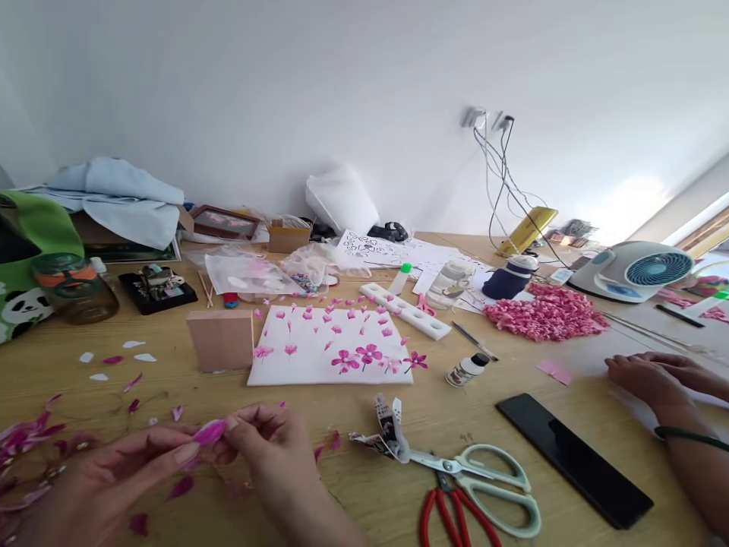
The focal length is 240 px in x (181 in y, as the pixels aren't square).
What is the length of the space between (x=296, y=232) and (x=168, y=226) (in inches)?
13.69

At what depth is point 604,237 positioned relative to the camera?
1.830m

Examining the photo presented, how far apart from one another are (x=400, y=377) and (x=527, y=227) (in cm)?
114.6

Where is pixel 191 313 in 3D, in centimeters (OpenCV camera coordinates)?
(-22.3, 6.9, 28.7)

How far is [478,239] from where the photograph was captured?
1.527 metres

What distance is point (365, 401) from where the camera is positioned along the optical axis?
369 mm

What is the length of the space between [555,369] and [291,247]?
30.81 inches

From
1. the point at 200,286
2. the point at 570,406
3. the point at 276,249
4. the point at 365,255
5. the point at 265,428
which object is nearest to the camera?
the point at 265,428

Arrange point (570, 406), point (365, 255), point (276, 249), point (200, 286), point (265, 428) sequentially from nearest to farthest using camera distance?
point (265, 428) < point (570, 406) < point (200, 286) < point (276, 249) < point (365, 255)

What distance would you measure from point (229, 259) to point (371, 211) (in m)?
0.697

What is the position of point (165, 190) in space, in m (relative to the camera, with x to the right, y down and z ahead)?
(-0.527, -0.294, 0.578)

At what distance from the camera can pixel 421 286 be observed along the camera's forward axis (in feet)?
2.516

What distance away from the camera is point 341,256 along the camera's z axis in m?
0.825

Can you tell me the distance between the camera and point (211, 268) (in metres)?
0.524

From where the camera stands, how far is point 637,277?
943 mm

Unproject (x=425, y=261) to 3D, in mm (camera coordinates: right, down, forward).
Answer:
(237, -64, 972)

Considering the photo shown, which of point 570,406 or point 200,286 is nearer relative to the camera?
point 570,406

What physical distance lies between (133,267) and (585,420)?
38.66 inches

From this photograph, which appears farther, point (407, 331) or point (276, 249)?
point (276, 249)

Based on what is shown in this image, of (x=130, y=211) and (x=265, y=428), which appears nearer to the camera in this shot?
(x=265, y=428)

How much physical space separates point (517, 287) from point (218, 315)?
807 mm

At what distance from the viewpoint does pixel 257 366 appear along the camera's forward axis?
14.17 inches

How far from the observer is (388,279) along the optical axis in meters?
0.770
